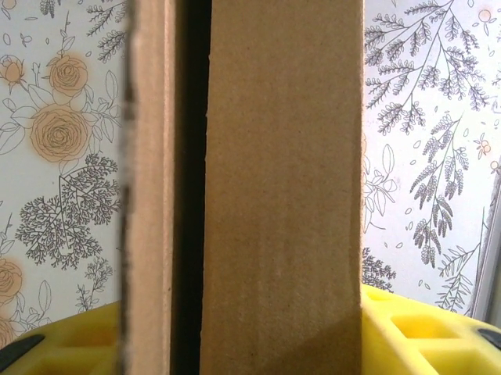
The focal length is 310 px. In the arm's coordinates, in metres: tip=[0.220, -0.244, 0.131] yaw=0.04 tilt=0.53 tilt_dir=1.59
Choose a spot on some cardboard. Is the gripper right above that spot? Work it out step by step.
Cardboard: pixel (282, 276)
Going straight down, the gripper lands at: (259, 299)
Offset right in the picture ≈ 0.005 m
Offset up in the picture ≈ 0.013 m
Picture right, in the arm's axes = (cos(yaw), sin(yaw)) = (cos(0.04), sin(0.04)) = (0.999, 0.040)
Picture up, in the arm's axes = (-sin(yaw), cos(yaw)) = (-0.040, 0.999)
Move = offset right × picture right + offset up × picture up = 0.005 × (0.999, 0.040) + 0.013 × (-0.040, 0.999) = (0.004, 0.013) m
New position = tip + move = (0.220, -0.244) + (0.004, 0.013) = (0.224, -0.231) m
Distance to move = √(0.004² + 0.013²) = 0.014 m
Lined up (within 0.02 m)? 0.014 < 0.02, so yes
